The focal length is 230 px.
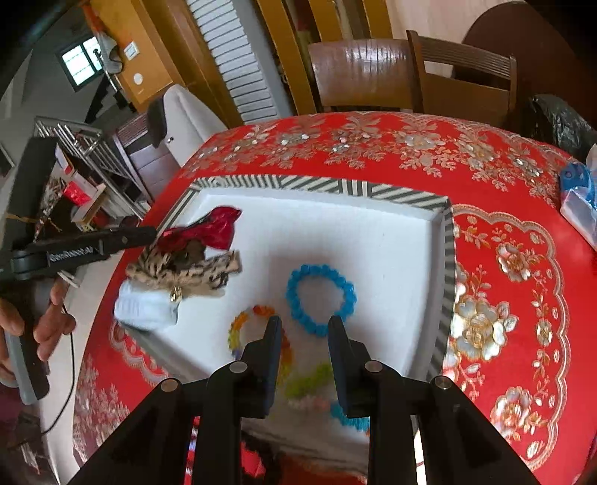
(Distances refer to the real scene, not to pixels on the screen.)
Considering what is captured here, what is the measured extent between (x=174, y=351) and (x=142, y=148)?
0.895 m

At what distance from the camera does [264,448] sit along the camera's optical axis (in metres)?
0.133

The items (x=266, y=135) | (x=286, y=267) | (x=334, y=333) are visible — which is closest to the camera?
(x=334, y=333)

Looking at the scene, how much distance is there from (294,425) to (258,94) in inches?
41.65

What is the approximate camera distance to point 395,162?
0.265 m

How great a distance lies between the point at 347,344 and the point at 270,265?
14.4cm

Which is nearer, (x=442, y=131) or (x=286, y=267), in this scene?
(x=286, y=267)

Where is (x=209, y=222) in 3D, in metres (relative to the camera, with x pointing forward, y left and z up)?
(0.248, 0.105, 0.048)

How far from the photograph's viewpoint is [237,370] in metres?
0.073

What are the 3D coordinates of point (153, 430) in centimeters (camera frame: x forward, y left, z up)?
(4.3, 4.3, -4.8)

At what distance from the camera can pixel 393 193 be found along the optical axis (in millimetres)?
197

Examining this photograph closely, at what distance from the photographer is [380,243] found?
20.6 cm

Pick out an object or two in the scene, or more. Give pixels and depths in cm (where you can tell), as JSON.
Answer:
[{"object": "red bow hair clip", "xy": [216, 228], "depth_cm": 24.6}, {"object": "blue bead bracelet", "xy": [320, 299]}, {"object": "multicoloured bead bracelet", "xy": [258, 335]}, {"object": "leopard-print bow", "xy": [186, 272], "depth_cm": 21.8}]

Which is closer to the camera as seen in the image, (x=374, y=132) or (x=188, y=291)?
(x=188, y=291)

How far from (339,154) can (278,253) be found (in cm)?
17.9

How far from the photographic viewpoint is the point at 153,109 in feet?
1.784

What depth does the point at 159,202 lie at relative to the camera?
37.7cm

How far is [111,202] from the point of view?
1819 mm
